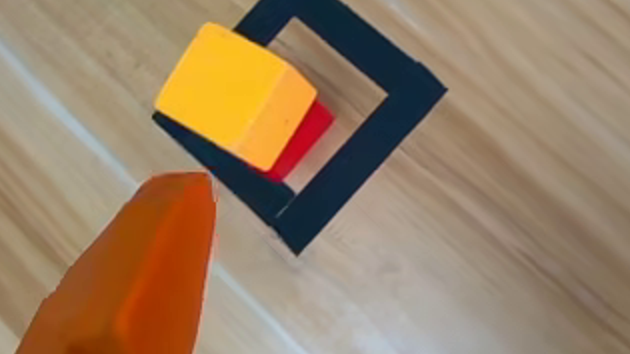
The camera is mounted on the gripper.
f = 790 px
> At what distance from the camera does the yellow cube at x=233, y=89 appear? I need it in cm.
Looks like 29 centimetres.
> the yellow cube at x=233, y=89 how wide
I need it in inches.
Looks like 2 inches.
